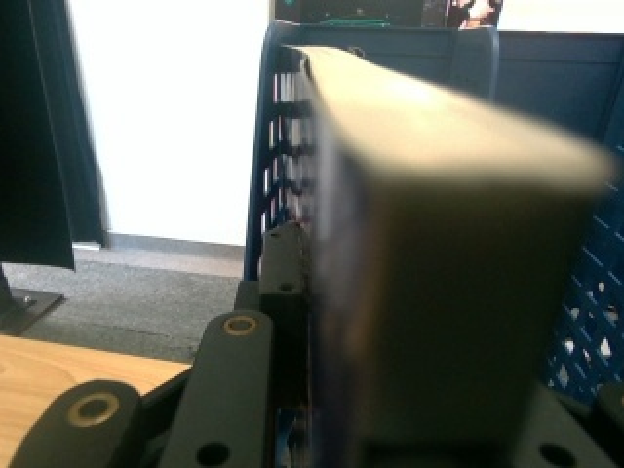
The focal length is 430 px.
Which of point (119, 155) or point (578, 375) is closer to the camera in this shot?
point (578, 375)

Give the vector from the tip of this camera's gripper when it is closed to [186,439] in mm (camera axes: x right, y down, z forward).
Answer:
(-17, 18, -63)

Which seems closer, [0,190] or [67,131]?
[0,190]

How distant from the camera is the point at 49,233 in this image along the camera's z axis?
1319 millimetres

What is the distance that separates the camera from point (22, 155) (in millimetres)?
1206

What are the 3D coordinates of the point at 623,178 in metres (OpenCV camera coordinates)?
(0.148, -0.026, 0.209)

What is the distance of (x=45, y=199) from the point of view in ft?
4.17

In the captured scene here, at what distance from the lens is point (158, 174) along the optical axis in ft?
5.70

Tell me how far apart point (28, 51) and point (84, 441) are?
1388 millimetres

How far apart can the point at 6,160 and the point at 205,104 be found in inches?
27.53

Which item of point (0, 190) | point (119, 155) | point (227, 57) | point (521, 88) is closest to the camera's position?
point (521, 88)

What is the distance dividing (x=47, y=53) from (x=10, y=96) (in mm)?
393

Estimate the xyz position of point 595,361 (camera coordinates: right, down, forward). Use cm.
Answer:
(14.1, 6.4, 21.8)

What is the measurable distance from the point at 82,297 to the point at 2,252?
1.005 ft

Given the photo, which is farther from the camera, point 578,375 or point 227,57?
point 227,57

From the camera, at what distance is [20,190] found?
1.25 metres

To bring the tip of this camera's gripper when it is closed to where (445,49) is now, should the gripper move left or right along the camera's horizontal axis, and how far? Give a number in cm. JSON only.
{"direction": "right", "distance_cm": 6.6}

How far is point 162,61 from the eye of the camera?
155.2 cm

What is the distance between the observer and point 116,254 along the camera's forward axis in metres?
1.83

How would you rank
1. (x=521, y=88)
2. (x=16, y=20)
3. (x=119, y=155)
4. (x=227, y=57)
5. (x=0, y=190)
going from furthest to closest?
(x=119, y=155) → (x=227, y=57) → (x=0, y=190) → (x=16, y=20) → (x=521, y=88)

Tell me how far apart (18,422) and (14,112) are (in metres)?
1.17

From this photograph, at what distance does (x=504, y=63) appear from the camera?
22.6 cm

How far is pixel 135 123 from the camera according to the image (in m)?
1.65

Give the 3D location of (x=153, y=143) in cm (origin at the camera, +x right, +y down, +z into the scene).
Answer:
(-64.5, -36.8, 168.4)

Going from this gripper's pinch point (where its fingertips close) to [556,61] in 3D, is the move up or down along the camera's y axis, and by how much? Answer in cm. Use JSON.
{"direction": "up", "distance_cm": 9.4}

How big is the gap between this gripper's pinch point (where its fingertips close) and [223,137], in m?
1.63

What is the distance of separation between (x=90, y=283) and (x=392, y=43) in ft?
5.53
